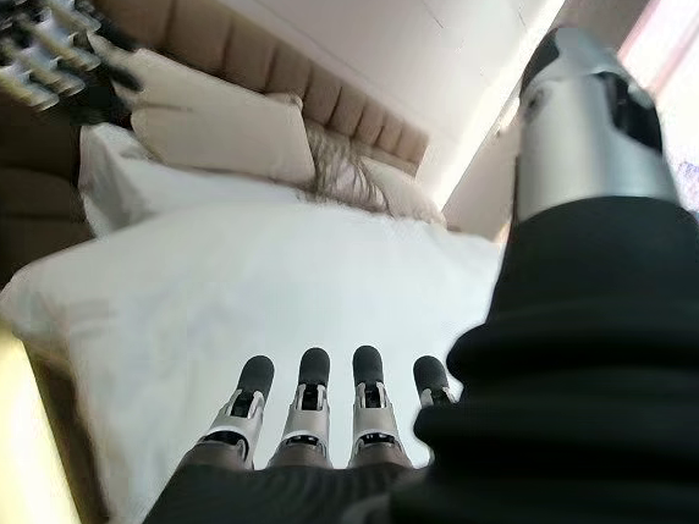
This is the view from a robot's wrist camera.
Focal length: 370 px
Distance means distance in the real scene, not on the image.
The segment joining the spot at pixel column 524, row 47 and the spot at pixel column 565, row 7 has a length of 0.26 m.
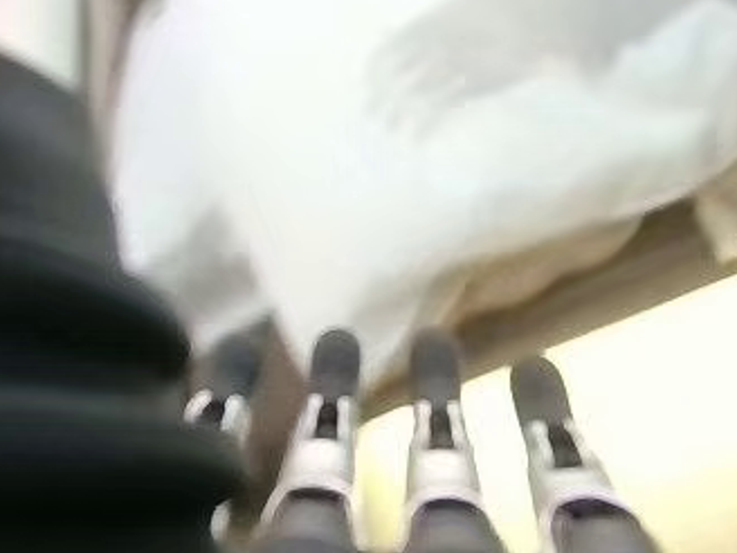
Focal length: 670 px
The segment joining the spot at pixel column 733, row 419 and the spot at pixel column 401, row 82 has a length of 0.44 m.
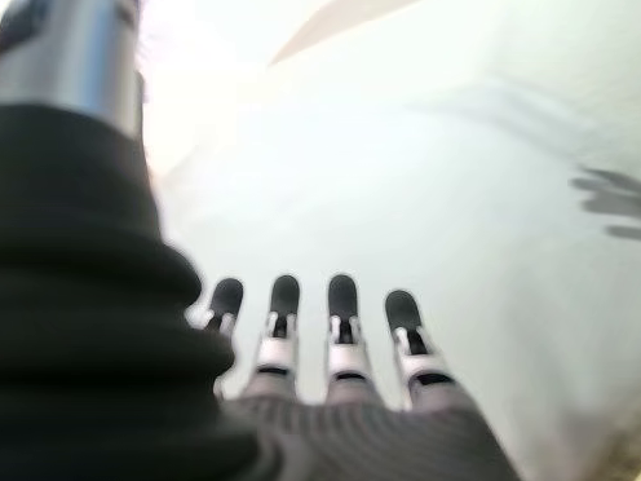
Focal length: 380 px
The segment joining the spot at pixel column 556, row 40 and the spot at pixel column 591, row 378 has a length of 0.41 m.
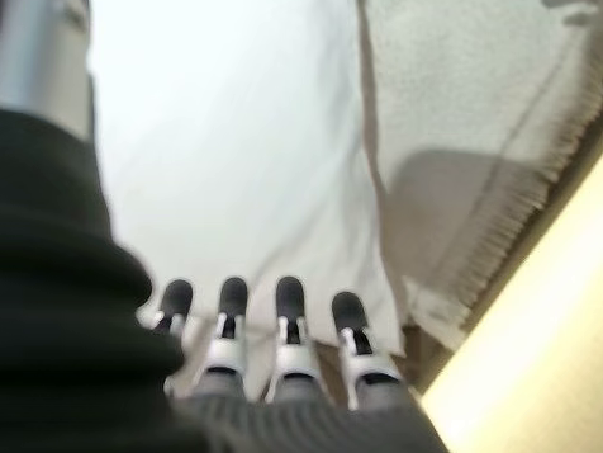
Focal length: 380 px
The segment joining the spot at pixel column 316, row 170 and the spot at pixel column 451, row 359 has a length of 0.29 m.
